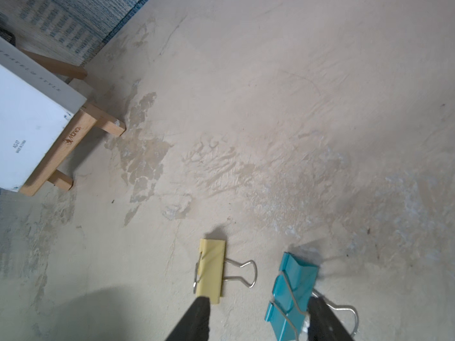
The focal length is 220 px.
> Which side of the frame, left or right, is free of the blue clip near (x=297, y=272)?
left
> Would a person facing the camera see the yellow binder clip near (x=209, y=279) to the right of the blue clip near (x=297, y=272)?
yes
